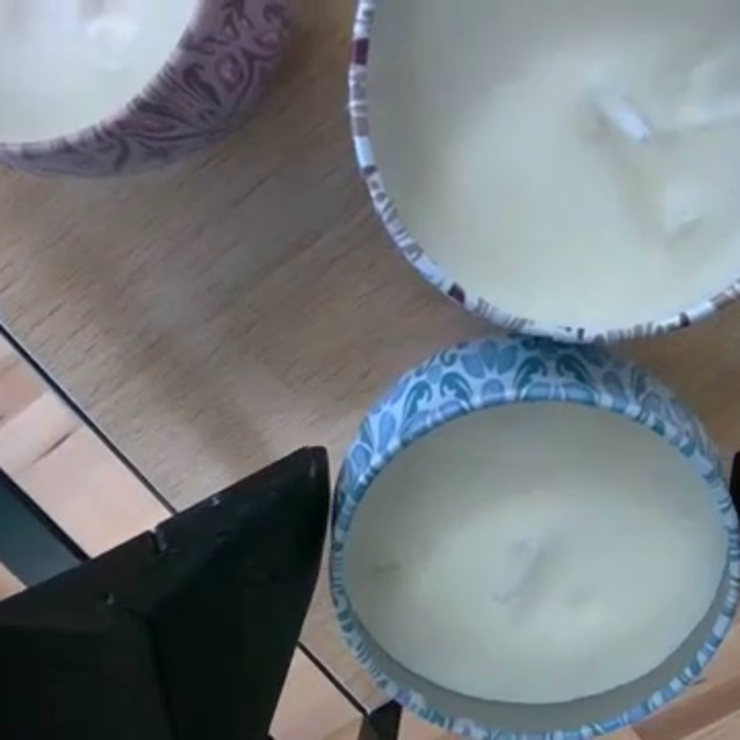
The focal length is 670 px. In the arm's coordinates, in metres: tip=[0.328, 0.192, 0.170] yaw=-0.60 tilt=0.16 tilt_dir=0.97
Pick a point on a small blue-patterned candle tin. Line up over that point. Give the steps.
Small blue-patterned candle tin: pixel (527, 539)
Going straight down, the gripper lands at: (532, 492)
Offset right in the image ~ -0.002 m
Offset up in the image ~ -0.002 m
Image right, in the arm's axes = (cos(yaw), sin(yaw)) = (cos(-0.60), sin(-0.60)) = (0.825, -0.565)
Image up, in the arm's axes = (-sin(yaw), cos(yaw)) = (0.565, 0.825)
Move = offset right * image right + offset up * image up = -0.002 * (0.825, -0.565) + (-0.002) * (0.565, 0.825) = (-0.003, -0.001) m
New position = tip + move = (0.328, 0.192) + (-0.003, -0.001) = (0.325, 0.191) m
Length of the move = sqrt((-0.003)**2 + (-0.001)**2) = 0.003 m
Lined up already (within 0.02 m)? 0.003 < 0.02, so yes
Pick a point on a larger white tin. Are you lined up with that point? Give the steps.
Larger white tin: pixel (607, 153)
Going straight down, the gripper lands at: (532, 492)
Offset right in the image ~ 0.007 m
Offset up in the image ~ 0.051 m
Image right, in the arm's axes = (cos(yaw), sin(yaw)) = (cos(-0.60), sin(-0.60)) = (0.825, -0.565)
Image up, in the arm's axes = (-sin(yaw), cos(yaw)) = (0.565, 0.825)
Move = offset right * image right + offset up * image up = 0.007 * (0.825, -0.565) + 0.051 * (0.565, 0.825) = (0.035, 0.038) m
New position = tip + move = (0.328, 0.192) + (0.035, 0.038) = (0.363, 0.230) m
Length of the move = sqrt(0.035**2 + 0.038**2) = 0.052 m
Lined up (within 0.02 m)? 0.052 >= 0.02, so no
